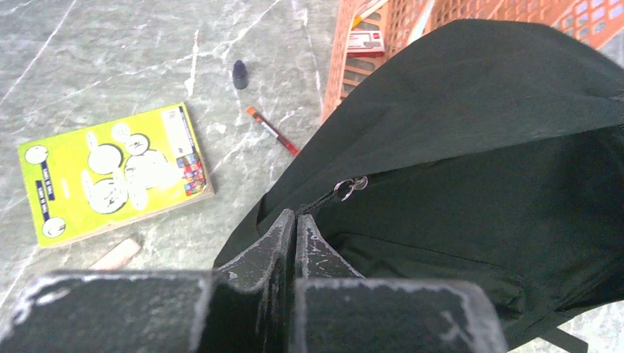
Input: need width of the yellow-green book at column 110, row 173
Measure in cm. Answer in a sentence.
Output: Edge to edge, the yellow-green book at column 110, row 173 spans 13.2 cm.
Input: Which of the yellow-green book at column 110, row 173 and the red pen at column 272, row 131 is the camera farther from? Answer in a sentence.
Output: Of the two, the yellow-green book at column 110, row 173 and the red pen at column 272, row 131, the farther is the red pen.
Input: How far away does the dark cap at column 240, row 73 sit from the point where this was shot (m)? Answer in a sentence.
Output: The range from the camera to the dark cap at column 240, row 73 is 0.428 m.
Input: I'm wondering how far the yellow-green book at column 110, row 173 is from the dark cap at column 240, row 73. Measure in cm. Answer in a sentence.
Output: Measured in 3D, the distance from the dark cap at column 240, row 73 to the yellow-green book at column 110, row 173 is 20.5 cm.
